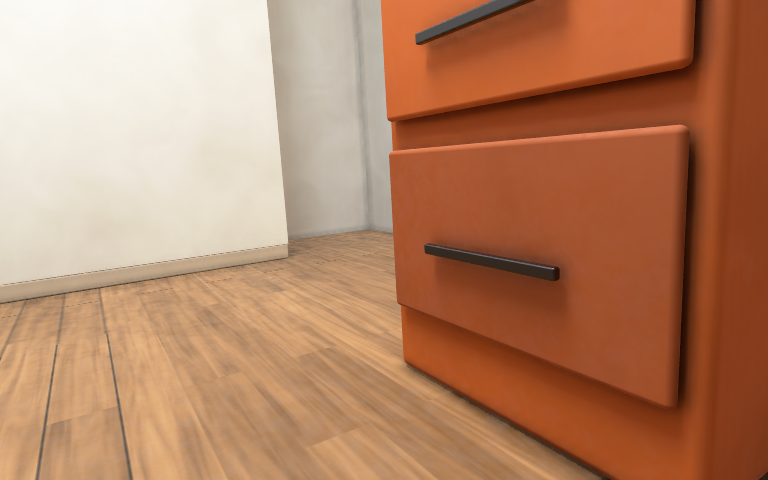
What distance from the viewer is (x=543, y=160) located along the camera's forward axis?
682 mm

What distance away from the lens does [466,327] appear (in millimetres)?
876

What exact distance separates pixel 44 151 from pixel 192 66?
2.338ft

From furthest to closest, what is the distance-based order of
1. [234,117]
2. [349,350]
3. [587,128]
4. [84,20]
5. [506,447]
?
[234,117] > [84,20] > [349,350] > [506,447] > [587,128]

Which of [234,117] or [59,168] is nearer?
[59,168]

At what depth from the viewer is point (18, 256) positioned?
1.937 metres

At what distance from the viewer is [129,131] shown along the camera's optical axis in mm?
2098

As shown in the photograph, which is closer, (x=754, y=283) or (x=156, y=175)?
(x=754, y=283)

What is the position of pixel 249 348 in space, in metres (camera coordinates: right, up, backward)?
(-0.365, -0.294, -1.298)

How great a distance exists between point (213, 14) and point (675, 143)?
2241 millimetres

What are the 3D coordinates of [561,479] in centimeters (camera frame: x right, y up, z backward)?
(26.3, -35.4, -70.8)

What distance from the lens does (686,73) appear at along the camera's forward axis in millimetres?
533

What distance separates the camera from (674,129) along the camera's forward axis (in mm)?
529

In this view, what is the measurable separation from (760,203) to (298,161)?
2.836 metres

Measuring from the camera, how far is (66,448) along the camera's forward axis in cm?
86.5

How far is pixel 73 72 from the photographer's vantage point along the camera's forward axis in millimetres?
1969

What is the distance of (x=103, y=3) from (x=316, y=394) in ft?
6.354

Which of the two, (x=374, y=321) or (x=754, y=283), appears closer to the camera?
(x=754, y=283)

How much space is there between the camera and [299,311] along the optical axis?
160.5 cm

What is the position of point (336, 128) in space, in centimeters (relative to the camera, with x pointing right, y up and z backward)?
(-32.7, 76.8, -329.7)

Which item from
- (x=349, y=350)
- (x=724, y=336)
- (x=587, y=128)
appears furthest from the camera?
(x=349, y=350)

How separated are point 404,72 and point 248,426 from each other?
741 mm

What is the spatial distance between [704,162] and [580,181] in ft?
0.465
